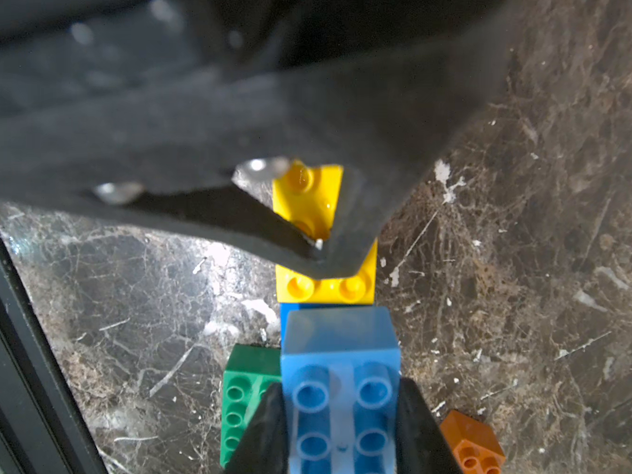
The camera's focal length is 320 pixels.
If pixel size alone were used to judge real size, would that method underestimate or overestimate the yellow brick at pixel (306, 191) relative to the green brick at pixel (252, 367)?
Answer: Overestimate
Does the green brick at pixel (252, 367) fail to be nearer the lens than the blue brick at pixel (340, 362)?
Answer: Yes
With y measured downward from the top of the image, whose center has the higher y number, the blue brick at pixel (340, 362) or the yellow brick at pixel (306, 191)?
Answer: The blue brick
